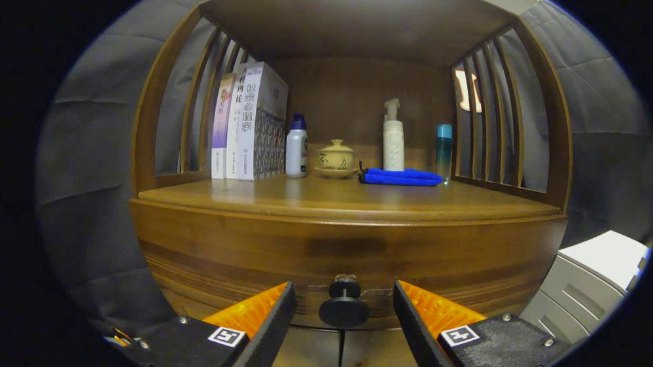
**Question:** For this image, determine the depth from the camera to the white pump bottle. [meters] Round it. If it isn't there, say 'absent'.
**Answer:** 0.41

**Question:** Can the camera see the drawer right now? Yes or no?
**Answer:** Yes.

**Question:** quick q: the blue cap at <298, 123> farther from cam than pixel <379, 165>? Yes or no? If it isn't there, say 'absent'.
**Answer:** No.

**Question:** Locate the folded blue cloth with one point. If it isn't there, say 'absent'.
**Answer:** <402, 177>

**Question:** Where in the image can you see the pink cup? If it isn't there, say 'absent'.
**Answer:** absent

